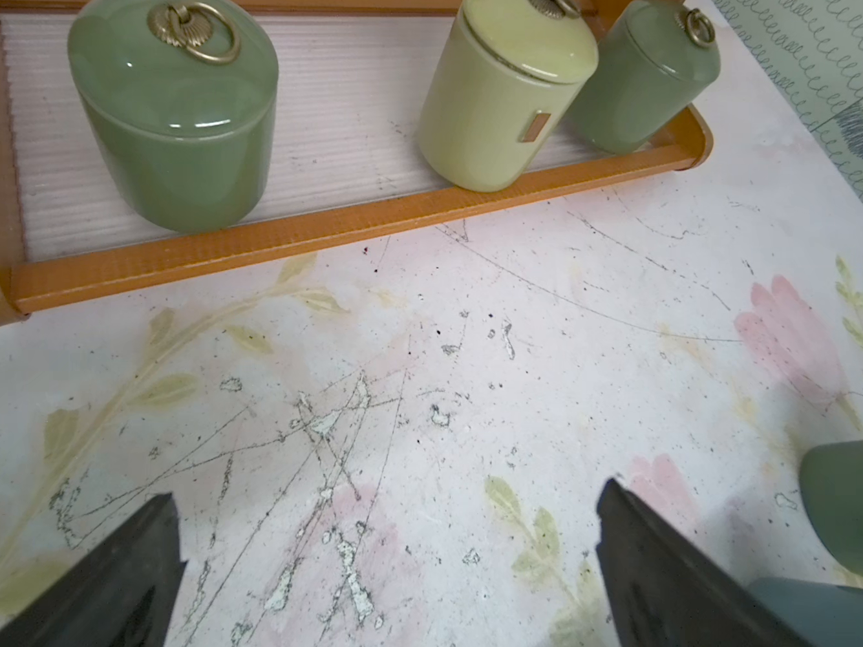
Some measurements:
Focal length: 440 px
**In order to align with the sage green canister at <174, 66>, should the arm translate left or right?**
Relative to the gripper, the sage green canister at <174, 66> is on the left.

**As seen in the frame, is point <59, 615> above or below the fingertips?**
Point <59, 615> appears below the fingertips in the frame.

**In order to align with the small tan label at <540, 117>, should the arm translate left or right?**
Relative to the gripper, the small tan label at <540, 117> is on the right.

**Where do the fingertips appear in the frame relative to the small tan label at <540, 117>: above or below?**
The fingertips appear below the small tan label at <540, 117> in the frame.

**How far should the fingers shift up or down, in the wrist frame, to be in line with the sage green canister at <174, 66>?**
The vertical component of the sage green canister at <174, 66>'s offset from the gripper axis, in the wrist image, is 7.9 centimetres up.

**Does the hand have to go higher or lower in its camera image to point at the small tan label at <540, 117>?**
Going by the hand-eye camera, the hand must shift toward the small tan label at <540, 117> up.

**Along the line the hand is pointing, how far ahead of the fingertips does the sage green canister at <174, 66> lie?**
Along where the gripper points, the separation between its tips and the sage green canister at <174, 66> is 10.7 centimetres.

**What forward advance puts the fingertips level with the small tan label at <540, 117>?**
Moving straight along its axis, the tool tip reaches the level of the small tan label at <540, 117> after 17.9 centimetres.

